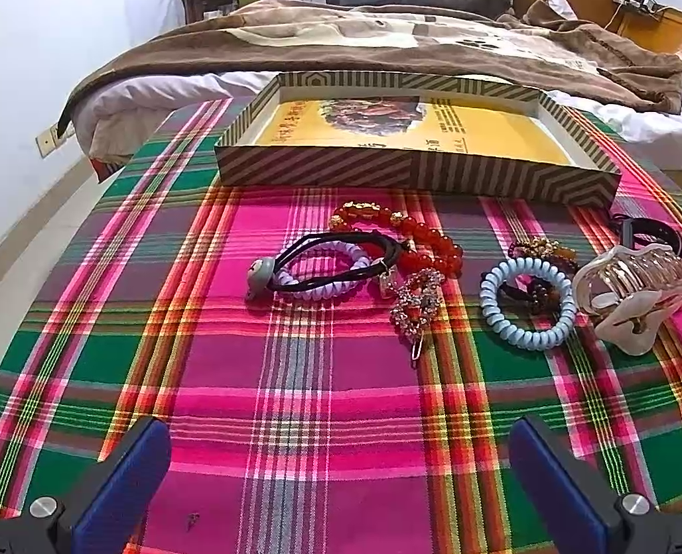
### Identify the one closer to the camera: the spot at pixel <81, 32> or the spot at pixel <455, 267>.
The spot at pixel <455, 267> is nearer.

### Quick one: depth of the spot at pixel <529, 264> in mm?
Its depth is about 205 mm.

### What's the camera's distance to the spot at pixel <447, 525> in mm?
Approximately 127 mm.

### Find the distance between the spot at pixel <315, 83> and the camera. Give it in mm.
459 mm.

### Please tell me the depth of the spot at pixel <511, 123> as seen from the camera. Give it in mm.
Maybe 411 mm.

